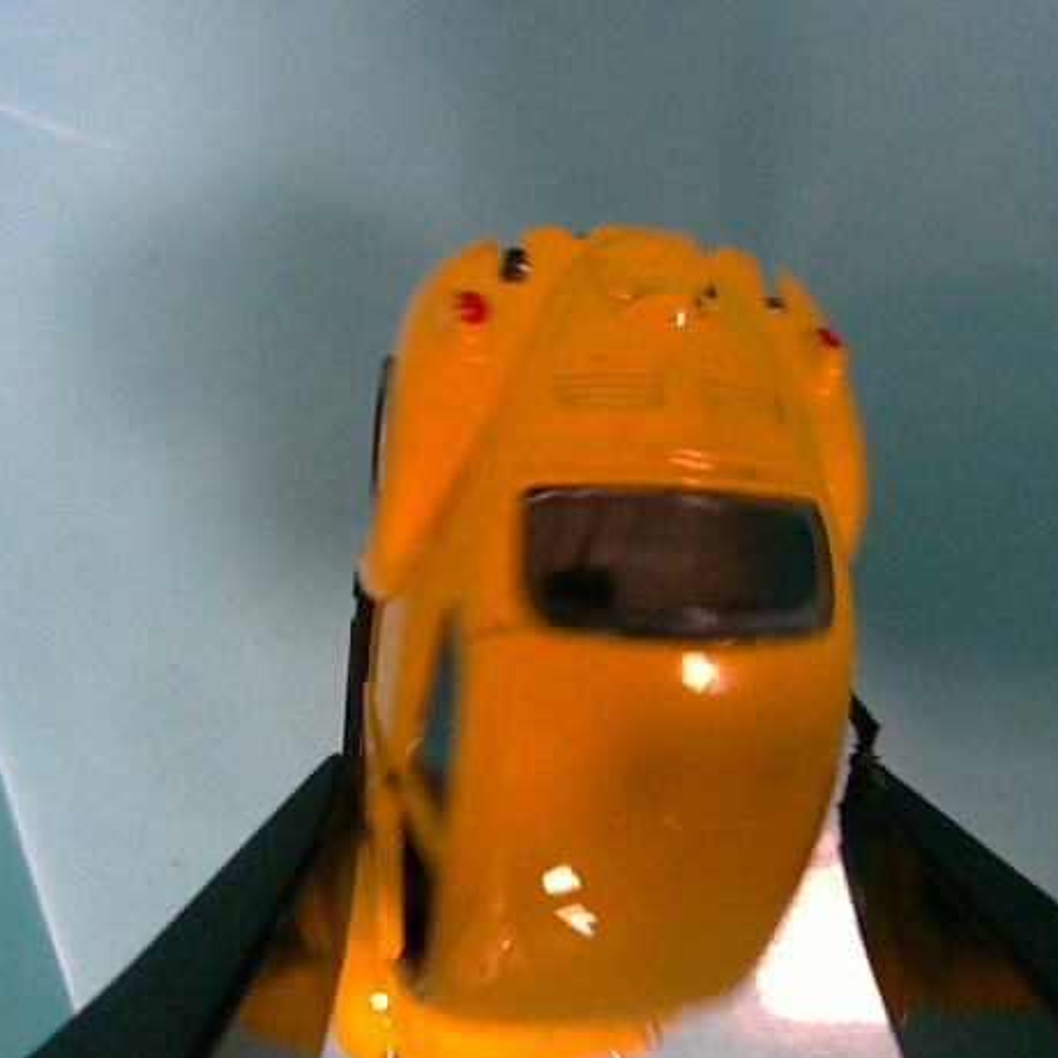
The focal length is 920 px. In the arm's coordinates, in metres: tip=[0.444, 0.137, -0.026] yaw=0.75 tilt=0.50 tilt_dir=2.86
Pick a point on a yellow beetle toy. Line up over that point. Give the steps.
Yellow beetle toy: at (628, 625)
Where the gripper would land: (577, 760)
Gap right in the image ≈ 0.009 m
Gap up in the image ≈ 0.019 m
Image right, in the arm's axes = (cos(yaw), sin(yaw)) = (cos(0.75), sin(0.75)) = (0.732, 0.682)
Image up, in the arm's axes = (-sin(yaw), cos(yaw)) = (-0.682, 0.732)
Move = gap right × image right + gap up × image up = 0.009 × (0.732, 0.682) + 0.019 × (-0.682, 0.732) = (-0.006, 0.020) m
New position = tip + move = (0.444, 0.137) + (-0.006, 0.020) = (0.438, 0.157) m
Length of the move = √((-0.006)² + 0.020²) = 0.021 m
Lined up before moving (within 0.02 m)? 0.021 ≥ 0.02, so no
